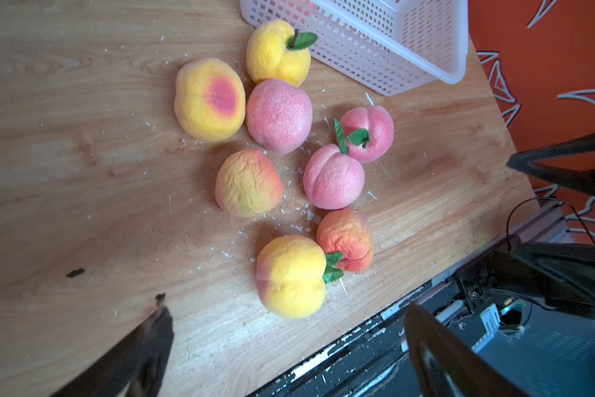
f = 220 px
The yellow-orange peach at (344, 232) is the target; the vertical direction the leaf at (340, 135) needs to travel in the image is down.
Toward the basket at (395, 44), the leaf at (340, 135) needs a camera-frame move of 66 millimetres to the right, 102 millimetres up and 2 millimetres forward.
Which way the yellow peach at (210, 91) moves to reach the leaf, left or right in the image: right.
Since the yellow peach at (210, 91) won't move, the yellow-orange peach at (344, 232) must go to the left in the image to meet it.
